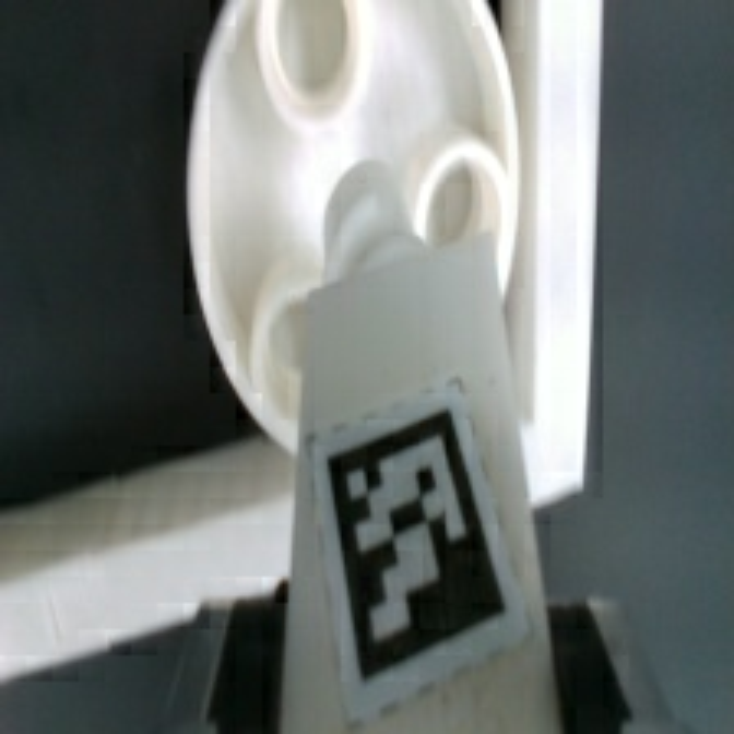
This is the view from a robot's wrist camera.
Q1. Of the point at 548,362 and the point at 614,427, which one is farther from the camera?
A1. The point at 614,427.

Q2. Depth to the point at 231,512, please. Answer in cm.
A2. 18.2 centimetres.

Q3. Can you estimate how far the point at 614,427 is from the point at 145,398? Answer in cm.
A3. 18.9 centimetres.

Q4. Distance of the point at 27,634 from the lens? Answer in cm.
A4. 17.0 centimetres.

